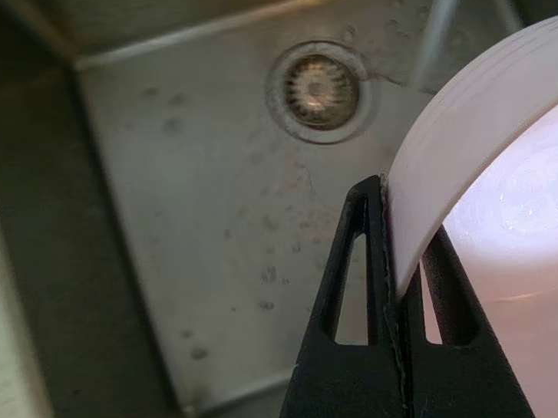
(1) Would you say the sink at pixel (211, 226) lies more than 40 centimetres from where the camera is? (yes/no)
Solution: Yes
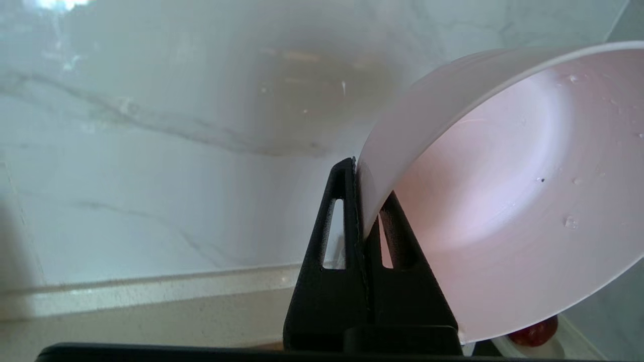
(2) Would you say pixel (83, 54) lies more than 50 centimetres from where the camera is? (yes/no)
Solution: No
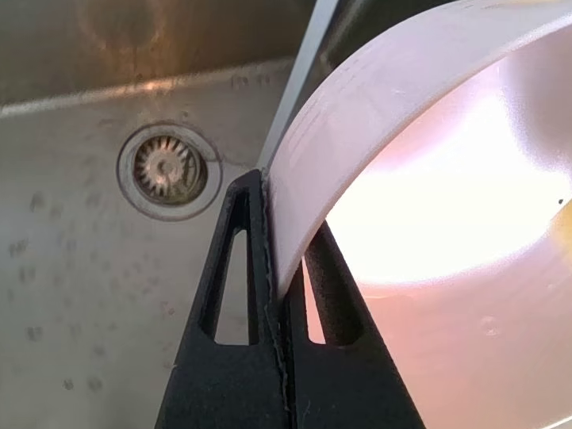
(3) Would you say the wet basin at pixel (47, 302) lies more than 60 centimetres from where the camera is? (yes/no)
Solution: No
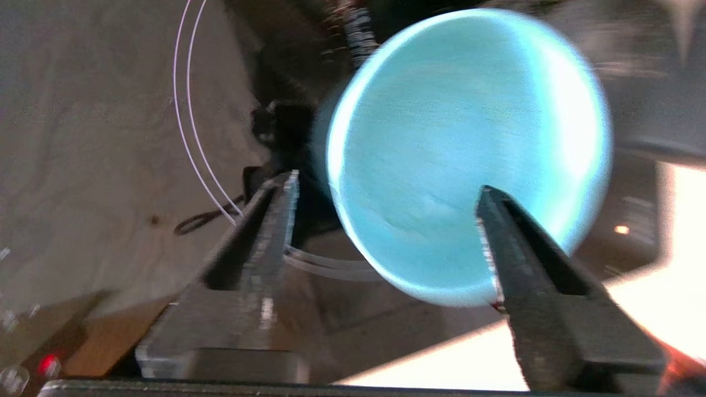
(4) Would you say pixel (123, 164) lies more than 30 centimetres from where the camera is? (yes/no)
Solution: No
